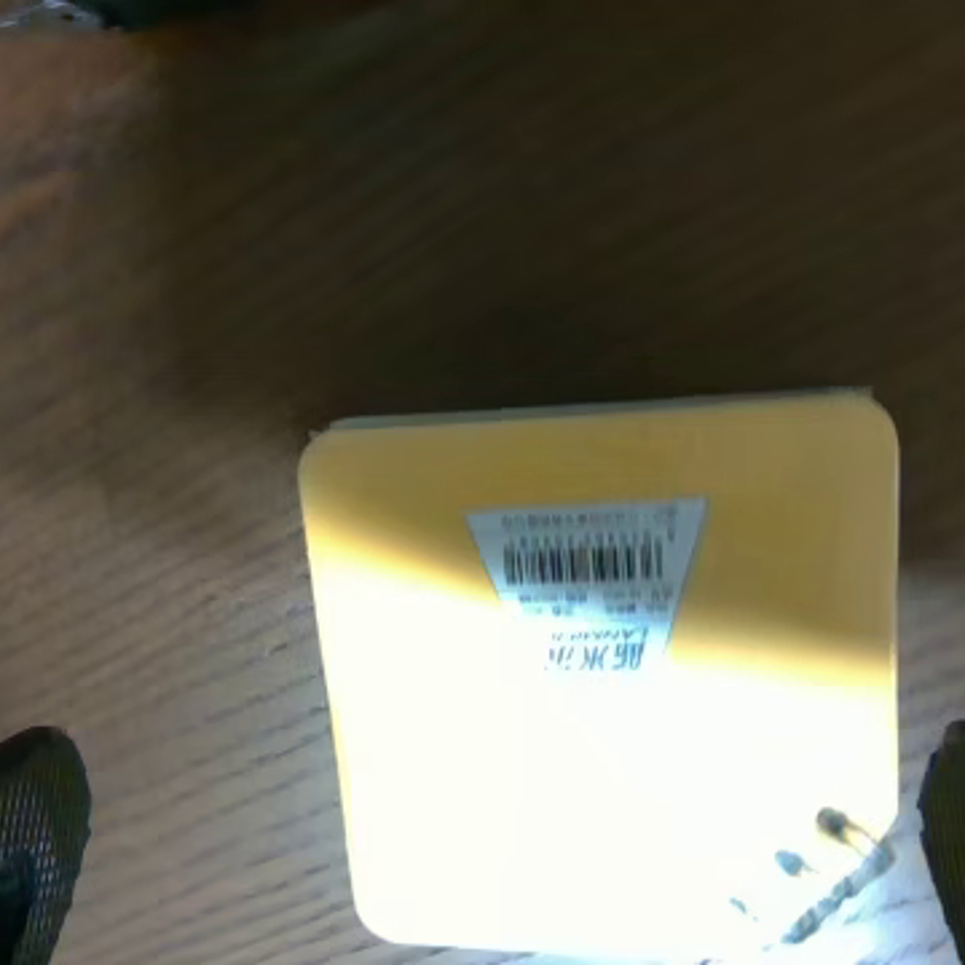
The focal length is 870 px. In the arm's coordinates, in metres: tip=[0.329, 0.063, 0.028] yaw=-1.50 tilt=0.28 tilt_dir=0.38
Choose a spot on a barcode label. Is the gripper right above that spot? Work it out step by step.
Barcode label: pixel (588, 564)
Where the gripper would land: (510, 696)
Error right in the image ≈ 0.010 m
Error up in the image ≈ 0.019 m
Image right, in the arm's axes = (cos(yaw), sin(yaw)) = (cos(-1.50), sin(-1.50)) = (0.071, -0.997)
Image up, in the arm's axes = (-sin(yaw), cos(yaw)) = (0.997, 0.071)
Move = error right × image right + error up × image up = 0.010 × (0.071, -0.997) + 0.019 × (0.997, 0.071) = (0.020, -0.009) m
Target = tip + move = (0.329, 0.063) + (0.020, -0.009) = (0.349, 0.054) m
Length of the move = √(0.020² + (-0.009)²) = 0.022 m
Lined up (within 0.02 m)? 0.022 ≥ 0.02, so no
